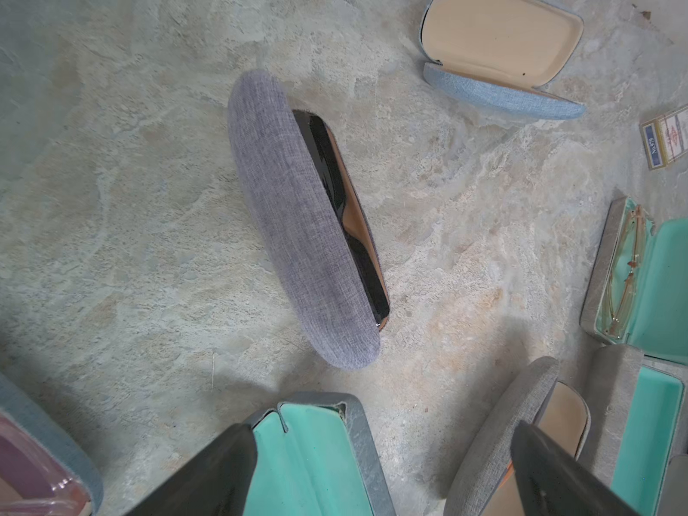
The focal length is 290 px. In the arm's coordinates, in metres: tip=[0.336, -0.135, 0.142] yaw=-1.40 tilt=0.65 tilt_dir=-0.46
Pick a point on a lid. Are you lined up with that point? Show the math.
Lid: at (500, 41)
Going straight down, the gripper lands at: (328, 366)
Gap right in the image ~ 0.165 m
Gap up in the image ~ 0.254 m
Image right, in the arm's axes = (cos(yaw), sin(yaw)) = (cos(-1.40), sin(-1.40)) = (0.170, -0.985)
Image up, in the arm's axes = (-sin(yaw), cos(yaw)) = (0.985, 0.170)
Move = gap right * image right + gap up * image up = 0.165 * (0.170, -0.985) + 0.254 * (0.985, 0.170) = (0.278, -0.119) m
Goal = tip + move = (0.336, -0.135) + (0.278, -0.119) = (0.614, -0.254) m
Distance to move = sqrt(0.278**2 + (-0.119)**2) = 0.302 m
Lined up (within 0.02 m)? 0.302 >= 0.02, so no
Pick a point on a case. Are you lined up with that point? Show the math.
Case: at (658, 267)
Going straight down, the gripper lands at: (328, 366)
Gap right in the image ~ 0.390 m
Gap up in the image ~ 0.061 m
Image right, in the arm's axes = (cos(yaw), sin(yaw)) = (cos(-1.40), sin(-1.40)) = (0.170, -0.985)
Image up, in the arm's axes = (-sin(yaw), cos(yaw)) = (0.985, 0.170)
Move = gap right * image right + gap up * image up = 0.390 * (0.170, -0.985) + 0.061 * (0.985, 0.170) = (0.126, -0.374) m
Goal = tip + move = (0.336, -0.135) + (0.126, -0.374) = (0.462, -0.509) m
Distance to move = sqrt(0.126**2 + (-0.374)**2) = 0.395 m
Lined up (within 0.02 m)? 0.395 >= 0.02, so no
